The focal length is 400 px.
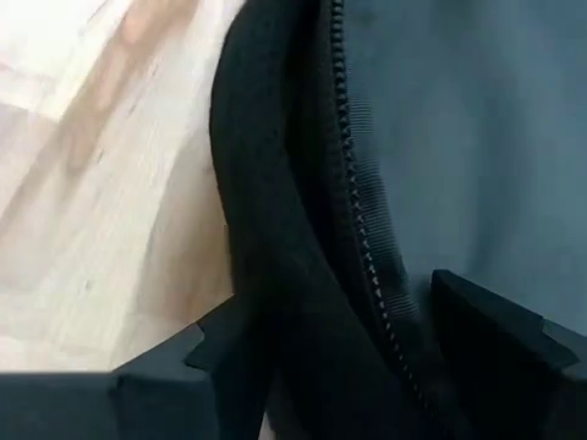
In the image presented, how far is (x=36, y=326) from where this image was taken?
0.11 m

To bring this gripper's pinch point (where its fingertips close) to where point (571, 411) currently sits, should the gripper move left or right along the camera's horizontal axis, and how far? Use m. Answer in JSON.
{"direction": "right", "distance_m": 0.021}

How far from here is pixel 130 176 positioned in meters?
0.15

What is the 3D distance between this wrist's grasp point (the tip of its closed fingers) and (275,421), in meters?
0.05

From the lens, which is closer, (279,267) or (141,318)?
(279,267)

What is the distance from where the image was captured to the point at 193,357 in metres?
0.06

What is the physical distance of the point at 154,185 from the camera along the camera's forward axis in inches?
6.05

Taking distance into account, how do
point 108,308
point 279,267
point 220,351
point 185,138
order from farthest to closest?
point 185,138
point 108,308
point 279,267
point 220,351

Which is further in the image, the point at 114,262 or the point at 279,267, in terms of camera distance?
the point at 114,262

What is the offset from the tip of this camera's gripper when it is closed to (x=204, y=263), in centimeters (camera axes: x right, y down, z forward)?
(-5.0, -0.3, 3.5)

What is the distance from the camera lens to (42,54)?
168mm

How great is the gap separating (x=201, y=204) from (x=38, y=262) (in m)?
0.06

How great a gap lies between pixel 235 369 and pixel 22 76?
6.08 inches

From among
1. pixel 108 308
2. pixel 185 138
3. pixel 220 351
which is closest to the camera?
pixel 220 351

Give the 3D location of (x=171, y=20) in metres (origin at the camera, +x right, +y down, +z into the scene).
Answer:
(-0.064, -0.106, 0.213)

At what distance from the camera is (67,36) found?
0.18 m

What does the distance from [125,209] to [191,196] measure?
24 mm

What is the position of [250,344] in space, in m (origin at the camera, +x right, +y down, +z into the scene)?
(-0.008, 0.023, 0.075)

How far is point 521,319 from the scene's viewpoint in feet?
0.23

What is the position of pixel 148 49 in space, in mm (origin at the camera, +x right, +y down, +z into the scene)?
(-69, -82, 194)

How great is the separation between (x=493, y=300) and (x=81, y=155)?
5.64 inches

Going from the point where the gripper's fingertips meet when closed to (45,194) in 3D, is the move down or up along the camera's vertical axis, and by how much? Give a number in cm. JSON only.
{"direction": "up", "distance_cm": 2.7}

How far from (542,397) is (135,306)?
111 mm

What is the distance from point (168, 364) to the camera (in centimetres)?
6.0

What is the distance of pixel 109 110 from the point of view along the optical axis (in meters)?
0.17

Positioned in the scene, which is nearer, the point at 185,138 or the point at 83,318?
the point at 83,318
